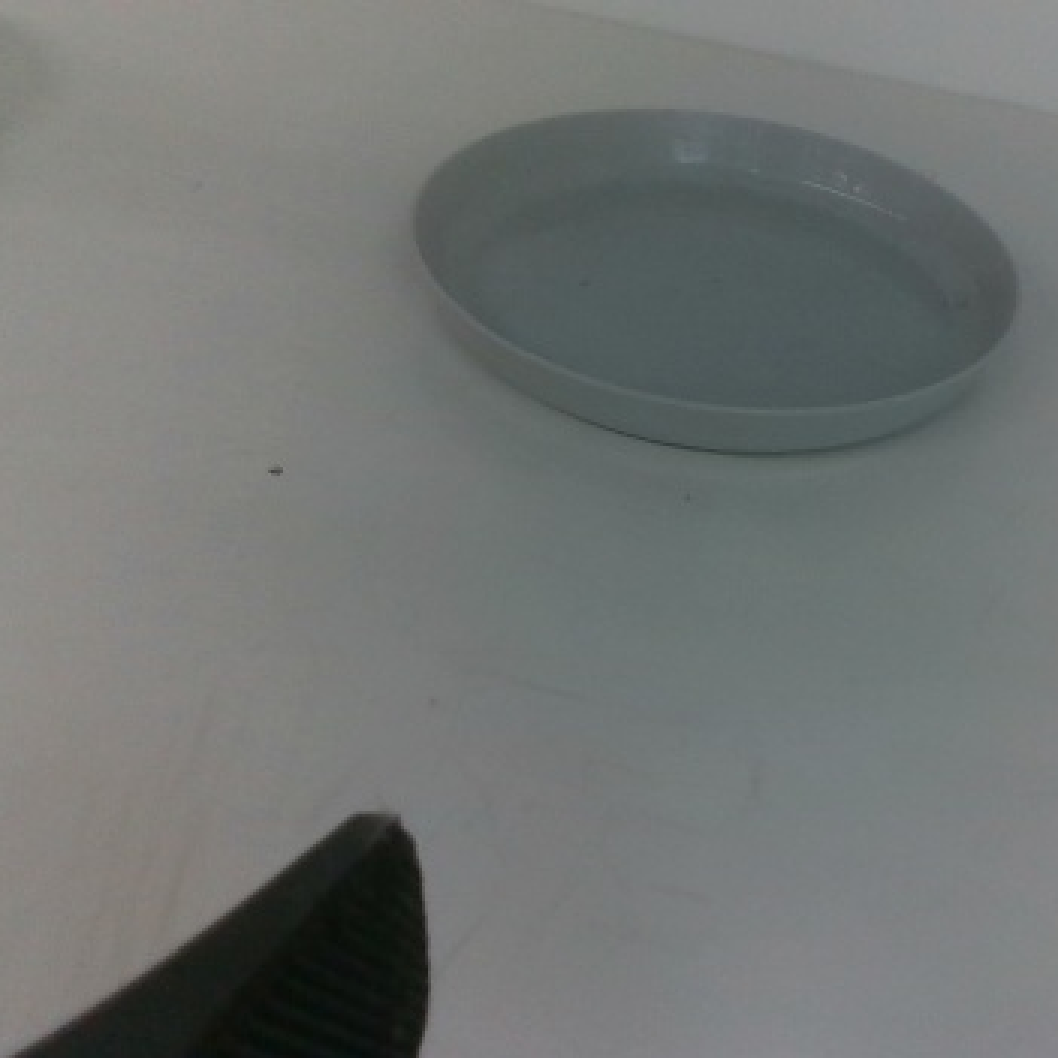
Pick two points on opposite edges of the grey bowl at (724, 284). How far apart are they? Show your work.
Real size ≈ 17.9 cm
Edges: (416, 232), (1004, 330)
Size in pixels = √((1004 - 416)² + (330 - 232)²) = 596 px
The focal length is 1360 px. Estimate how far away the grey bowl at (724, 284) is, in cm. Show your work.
Distance from the camera = focal length · real size / size in pixels = 1360 · 17.9 / 596 = 40.8 cm
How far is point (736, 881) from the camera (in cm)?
25.8
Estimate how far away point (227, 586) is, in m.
0.302
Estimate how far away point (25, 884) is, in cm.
23.8
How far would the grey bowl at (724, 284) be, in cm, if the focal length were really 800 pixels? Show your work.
Distance from the camera = focal length · real size / size in pixels = 800 · 17.9 / 596 = 24.0 cm
